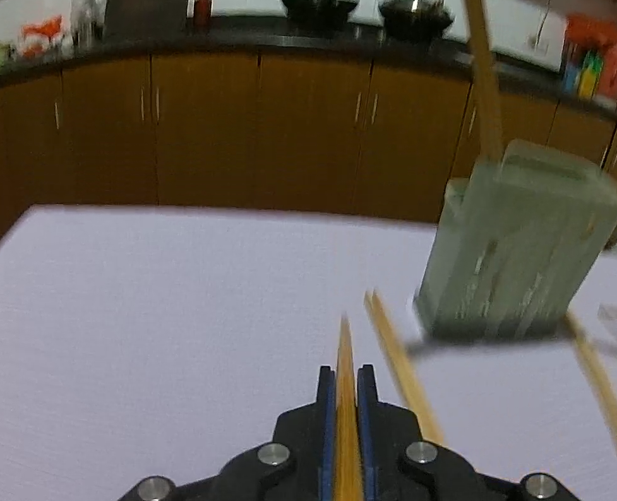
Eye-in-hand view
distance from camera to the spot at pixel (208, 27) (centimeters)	153.5
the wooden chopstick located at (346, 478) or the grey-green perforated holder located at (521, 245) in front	wooden chopstick
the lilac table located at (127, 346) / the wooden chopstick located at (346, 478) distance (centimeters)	23.3
